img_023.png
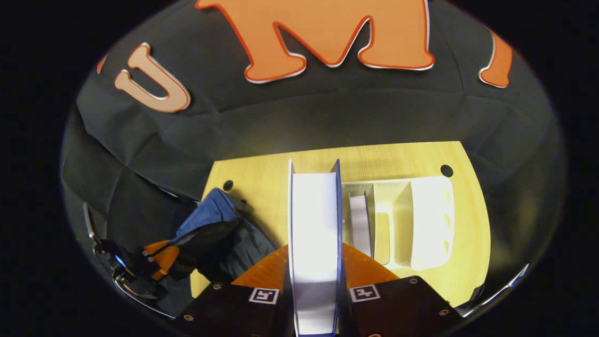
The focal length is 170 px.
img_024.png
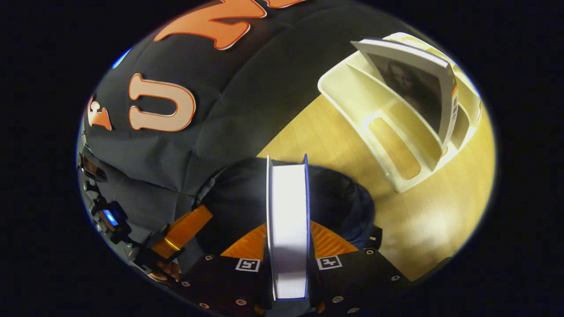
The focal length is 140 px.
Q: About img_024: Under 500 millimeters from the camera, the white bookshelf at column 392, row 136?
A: Yep
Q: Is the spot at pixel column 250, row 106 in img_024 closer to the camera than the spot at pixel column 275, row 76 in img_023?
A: Nope
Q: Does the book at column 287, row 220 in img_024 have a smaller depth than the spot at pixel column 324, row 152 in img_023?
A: Yep
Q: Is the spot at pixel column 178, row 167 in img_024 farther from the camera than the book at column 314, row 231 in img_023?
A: Yep
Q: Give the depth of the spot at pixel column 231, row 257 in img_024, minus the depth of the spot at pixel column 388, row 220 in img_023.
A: -364 millimeters
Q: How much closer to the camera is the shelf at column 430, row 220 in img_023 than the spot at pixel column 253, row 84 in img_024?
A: 123 millimeters
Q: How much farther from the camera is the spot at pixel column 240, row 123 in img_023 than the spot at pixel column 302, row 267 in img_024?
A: 405 millimeters
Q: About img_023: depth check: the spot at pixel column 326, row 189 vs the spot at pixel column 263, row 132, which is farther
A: The spot at pixel column 263, row 132
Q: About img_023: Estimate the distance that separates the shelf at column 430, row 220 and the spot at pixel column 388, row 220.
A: Roughly 164 millimeters
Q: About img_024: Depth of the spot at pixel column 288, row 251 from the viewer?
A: Roughly 100 millimeters
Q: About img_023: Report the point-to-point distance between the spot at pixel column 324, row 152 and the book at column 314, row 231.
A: Roughly 544 millimeters
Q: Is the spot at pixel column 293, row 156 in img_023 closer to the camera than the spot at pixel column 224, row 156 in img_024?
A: Nope
